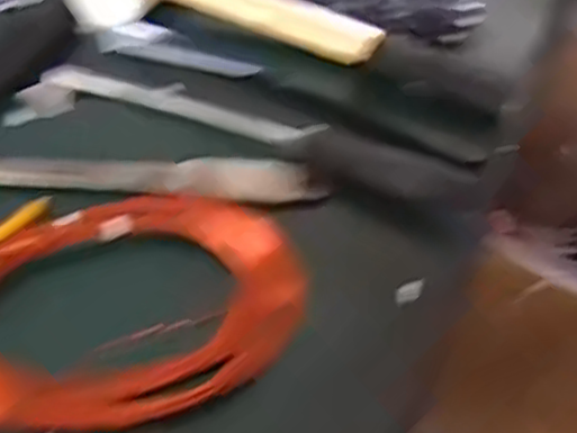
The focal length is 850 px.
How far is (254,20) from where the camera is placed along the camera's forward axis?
1.668 ft

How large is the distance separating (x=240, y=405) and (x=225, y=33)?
0.23 meters

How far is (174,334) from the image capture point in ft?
1.33

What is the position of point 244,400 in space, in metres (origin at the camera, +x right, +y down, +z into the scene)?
(-0.021, 0.088, 0.404)

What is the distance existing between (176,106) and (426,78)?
0.477ft

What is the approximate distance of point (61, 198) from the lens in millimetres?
450

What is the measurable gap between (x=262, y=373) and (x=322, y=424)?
0.123 ft

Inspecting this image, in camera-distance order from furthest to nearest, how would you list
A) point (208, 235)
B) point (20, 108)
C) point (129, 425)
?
point (20, 108)
point (208, 235)
point (129, 425)

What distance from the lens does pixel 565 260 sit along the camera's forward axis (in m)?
1.20

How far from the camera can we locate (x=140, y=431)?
39.3 centimetres

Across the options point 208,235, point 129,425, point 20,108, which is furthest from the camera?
point 20,108

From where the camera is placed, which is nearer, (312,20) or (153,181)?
(153,181)

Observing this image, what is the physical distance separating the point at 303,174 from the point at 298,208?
0.77 inches

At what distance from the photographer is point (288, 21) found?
0.51 metres

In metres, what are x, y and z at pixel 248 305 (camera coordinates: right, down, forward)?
(-0.020, 0.043, 0.414)

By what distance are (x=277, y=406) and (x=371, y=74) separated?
0.20 meters

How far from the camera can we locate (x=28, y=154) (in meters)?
0.47

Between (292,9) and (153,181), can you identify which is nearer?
(153,181)

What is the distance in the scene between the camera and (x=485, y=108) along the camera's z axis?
1.580ft

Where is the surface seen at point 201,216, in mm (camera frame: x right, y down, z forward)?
(-44, 0, 436)

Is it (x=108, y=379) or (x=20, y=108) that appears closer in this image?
(x=108, y=379)

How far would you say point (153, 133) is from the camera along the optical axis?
47.8cm

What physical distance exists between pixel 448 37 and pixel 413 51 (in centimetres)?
4.2
